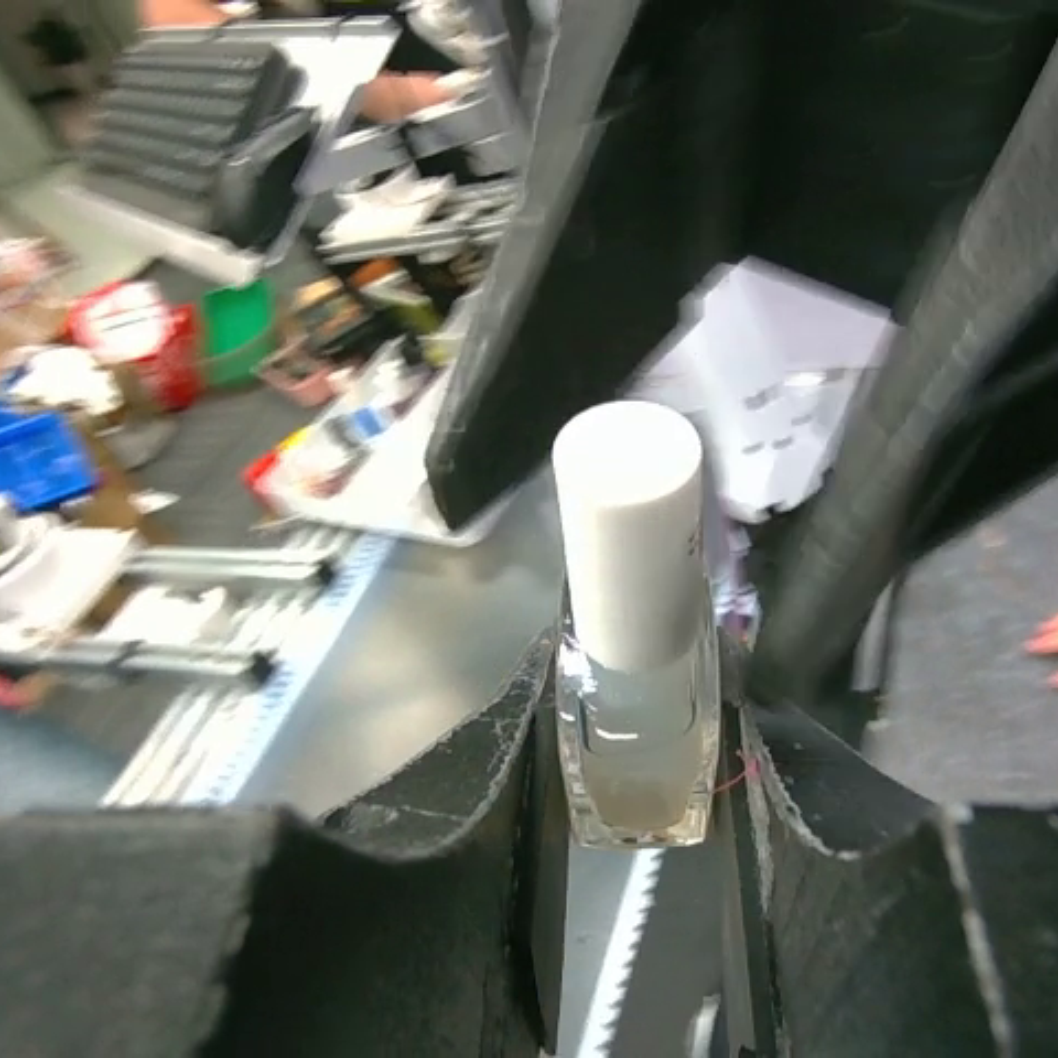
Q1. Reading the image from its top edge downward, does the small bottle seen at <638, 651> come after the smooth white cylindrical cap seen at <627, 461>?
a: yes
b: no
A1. a

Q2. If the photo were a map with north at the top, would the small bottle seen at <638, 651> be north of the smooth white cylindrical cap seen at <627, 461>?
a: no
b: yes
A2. a

